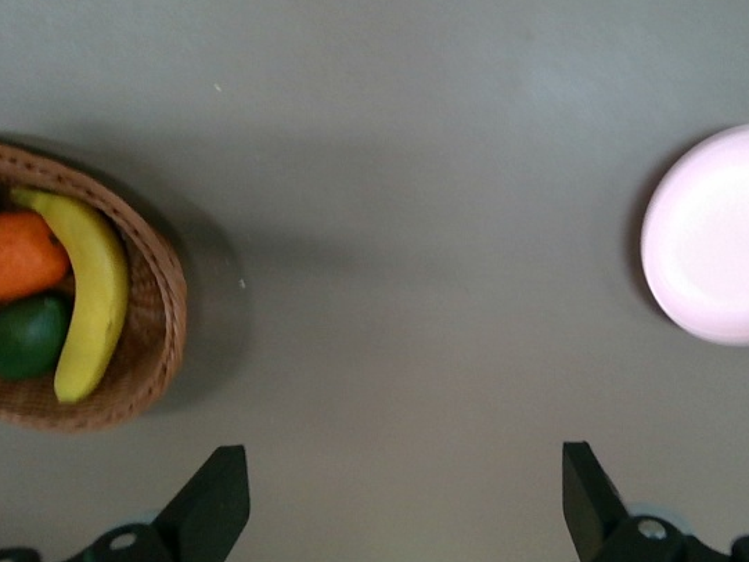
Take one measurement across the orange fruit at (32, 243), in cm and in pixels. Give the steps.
Real size ≈ 7.0 cm
Edge pixels: (32, 212), (32, 294)
Apparent size = 294 - 212 = 82 px
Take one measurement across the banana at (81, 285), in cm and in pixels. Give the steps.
Real size ≈ 16.4 cm
Edge pixels: (61, 196), (102, 377)
Apparent size = √((102 - 61)² + (377 - 196)²) = 186 px
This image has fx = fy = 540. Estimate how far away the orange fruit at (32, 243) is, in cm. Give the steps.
Distance = focal length · real size / apparent size = 540 · 7.0 / 82 = 46.1 cm
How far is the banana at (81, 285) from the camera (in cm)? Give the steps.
Distance = focal length · real size / apparent size = 540 · 16.4 / 186 = 47.6 cm
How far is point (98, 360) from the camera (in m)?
0.469
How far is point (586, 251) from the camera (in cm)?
50.1
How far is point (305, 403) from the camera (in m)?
0.543
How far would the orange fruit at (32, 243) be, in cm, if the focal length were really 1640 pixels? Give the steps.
Distance = focal length · real size / apparent size = 1640 · 7.0 / 82 = 140.0 cm
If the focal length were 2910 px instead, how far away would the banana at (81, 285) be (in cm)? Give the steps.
Distance = focal length · real size / apparent size = 2910 · 16.4 / 186 = 256.6 cm
